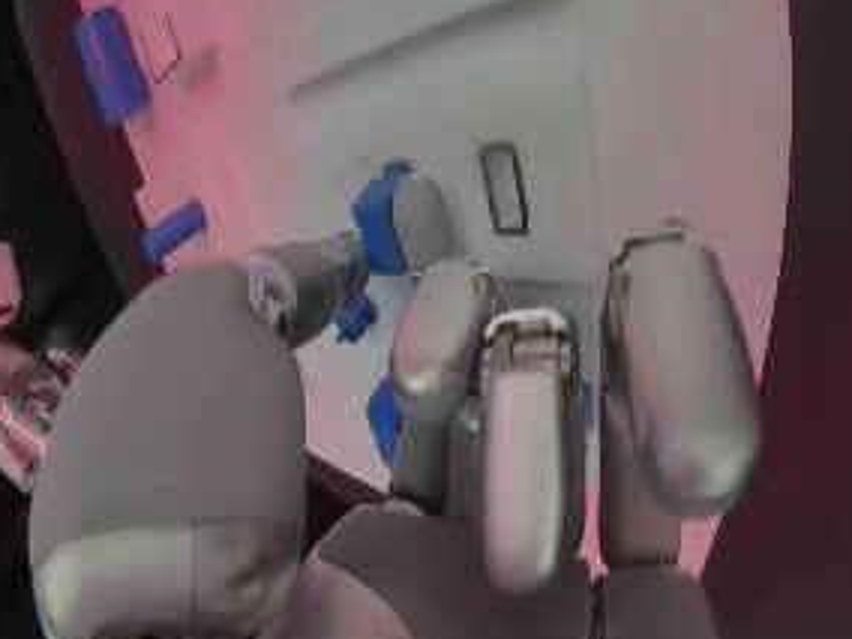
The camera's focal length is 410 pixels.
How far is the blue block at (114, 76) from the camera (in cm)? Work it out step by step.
Physical size ≈ 5.9 cm
Opposite edges: (94, 13), (128, 116)
Size in pixels = √((128 − 94)² + (116 − 13)²) = 108 px
Distance = focal length × physical size / size in pixels = 410 × 5.9 / 108 = 22.4 cm
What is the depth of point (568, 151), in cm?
10.0
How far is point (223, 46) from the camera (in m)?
0.170
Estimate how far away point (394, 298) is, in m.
0.182
